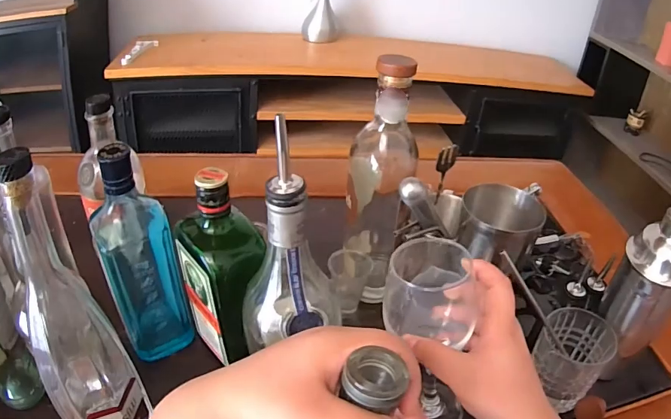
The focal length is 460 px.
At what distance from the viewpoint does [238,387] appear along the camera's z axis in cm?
23.6

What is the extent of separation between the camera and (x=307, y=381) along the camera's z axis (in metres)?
0.222

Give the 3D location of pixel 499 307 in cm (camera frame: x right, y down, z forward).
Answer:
(12.1, 7.6, 33.0)

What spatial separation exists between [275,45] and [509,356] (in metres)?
1.573

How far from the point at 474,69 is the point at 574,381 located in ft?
4.722

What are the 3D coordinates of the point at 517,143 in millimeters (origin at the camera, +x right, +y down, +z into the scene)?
(732, -267, 1759)

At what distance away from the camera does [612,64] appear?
177.7 centimetres

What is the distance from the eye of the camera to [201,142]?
1530 mm

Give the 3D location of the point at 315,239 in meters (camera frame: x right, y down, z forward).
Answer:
(-0.031, 0.047, 0.720)

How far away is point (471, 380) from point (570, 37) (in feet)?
6.388

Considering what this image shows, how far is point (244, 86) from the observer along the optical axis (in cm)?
146.8

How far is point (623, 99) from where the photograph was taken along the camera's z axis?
182.8 cm

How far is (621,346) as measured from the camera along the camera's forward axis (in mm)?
429

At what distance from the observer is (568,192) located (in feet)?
2.789

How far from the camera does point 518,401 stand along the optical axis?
0.294 m
